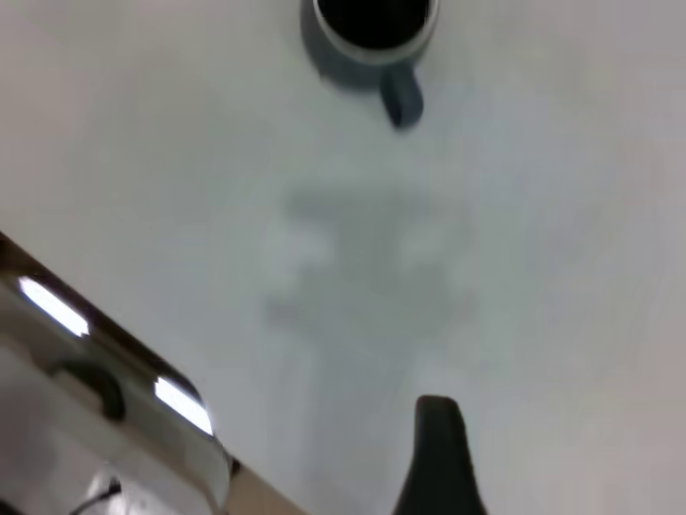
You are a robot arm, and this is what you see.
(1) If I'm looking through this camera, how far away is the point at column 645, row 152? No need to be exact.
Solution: 53 centimeters from the camera.
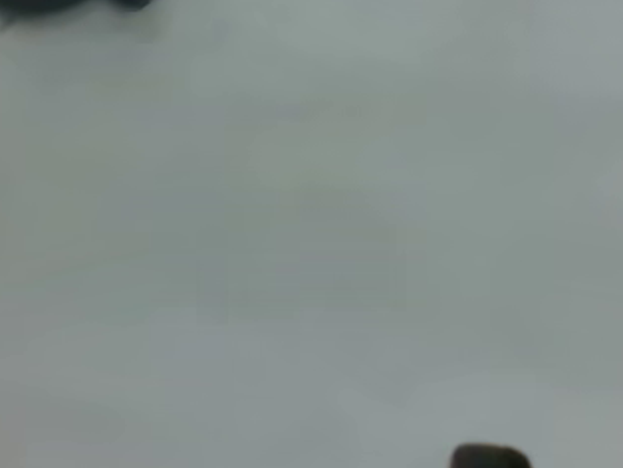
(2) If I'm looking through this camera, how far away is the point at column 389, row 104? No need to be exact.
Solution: 56 centimeters from the camera.
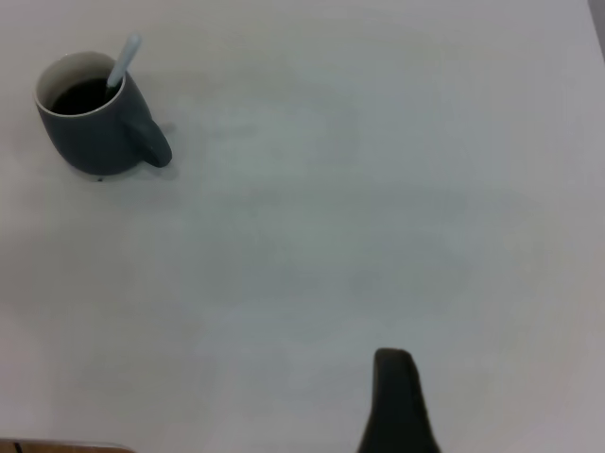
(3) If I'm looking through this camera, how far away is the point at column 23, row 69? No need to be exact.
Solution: 64 centimeters from the camera.
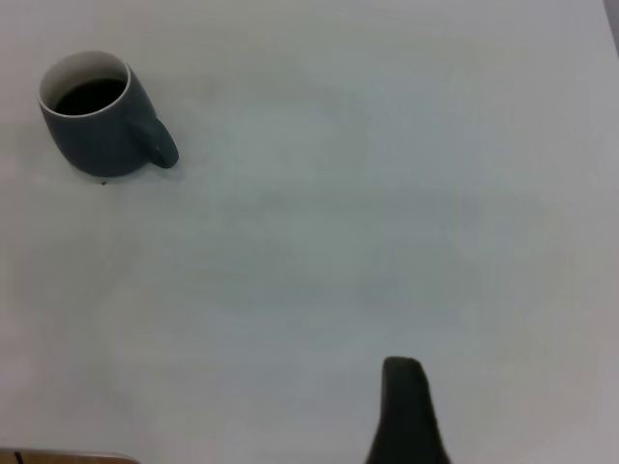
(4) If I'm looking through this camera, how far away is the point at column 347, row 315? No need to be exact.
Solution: 50 centimeters from the camera.
